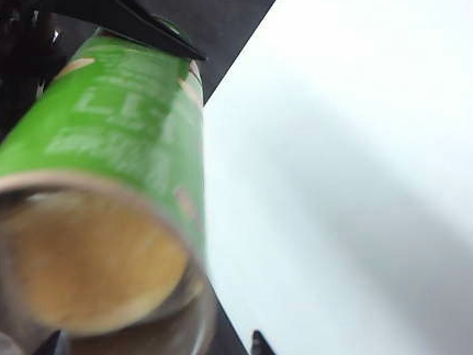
The gripper must shift which way to line up with the chips at pixel [82, 259], left or right?

left

How far must the jaws travel forward to reach the level of the chips at pixel [82, 259] in centimeters? A rough figure will do. Number only.

3

